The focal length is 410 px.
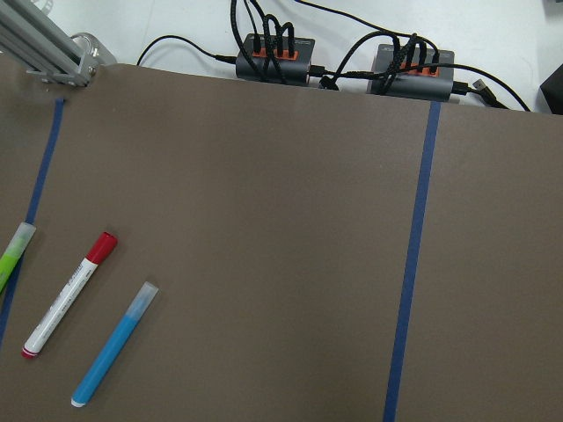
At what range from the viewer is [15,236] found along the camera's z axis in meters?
0.427

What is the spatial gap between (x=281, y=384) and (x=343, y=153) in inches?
9.04

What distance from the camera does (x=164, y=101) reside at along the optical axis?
0.444 metres

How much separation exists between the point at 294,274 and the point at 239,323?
7.0 cm

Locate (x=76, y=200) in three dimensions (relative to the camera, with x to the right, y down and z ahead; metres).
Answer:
(-0.221, -0.010, 0.437)

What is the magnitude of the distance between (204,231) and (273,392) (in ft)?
0.549

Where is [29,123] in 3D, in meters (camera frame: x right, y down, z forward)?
(-0.288, -0.098, 0.462)

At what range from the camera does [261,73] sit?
0.480 m

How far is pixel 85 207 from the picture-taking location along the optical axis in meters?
0.435

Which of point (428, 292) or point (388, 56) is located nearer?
point (428, 292)

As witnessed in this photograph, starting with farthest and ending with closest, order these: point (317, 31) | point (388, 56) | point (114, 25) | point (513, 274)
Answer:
point (114, 25) → point (317, 31) → point (388, 56) → point (513, 274)

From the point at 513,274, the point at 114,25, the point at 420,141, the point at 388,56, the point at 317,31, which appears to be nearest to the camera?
the point at 513,274

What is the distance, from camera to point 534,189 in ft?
1.243

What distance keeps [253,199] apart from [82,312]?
210 millimetres

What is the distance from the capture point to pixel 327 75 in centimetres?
51.9

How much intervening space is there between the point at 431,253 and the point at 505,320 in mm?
85

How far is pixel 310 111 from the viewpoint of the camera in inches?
16.59

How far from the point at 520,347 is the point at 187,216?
1.092ft

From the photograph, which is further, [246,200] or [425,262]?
[246,200]

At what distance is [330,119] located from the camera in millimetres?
417

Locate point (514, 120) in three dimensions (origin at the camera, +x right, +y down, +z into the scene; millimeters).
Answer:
(225, -87, 393)

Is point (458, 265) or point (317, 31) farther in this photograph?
point (317, 31)

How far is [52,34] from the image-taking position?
39.1cm
